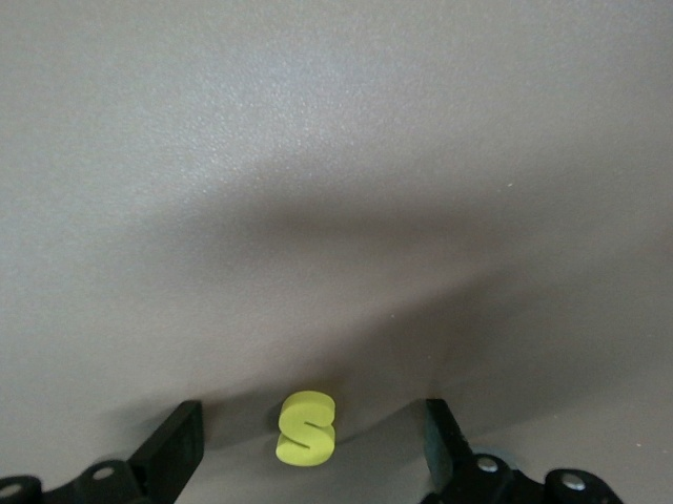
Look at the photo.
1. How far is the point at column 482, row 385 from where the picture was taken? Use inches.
approx. 5.7 in
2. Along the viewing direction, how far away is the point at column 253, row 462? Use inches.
approx. 5.8 in
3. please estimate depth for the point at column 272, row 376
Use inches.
approx. 5.6 in
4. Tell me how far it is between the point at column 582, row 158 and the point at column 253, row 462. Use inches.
approx. 6.1 in
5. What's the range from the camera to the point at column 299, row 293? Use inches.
approx. 5.4 in
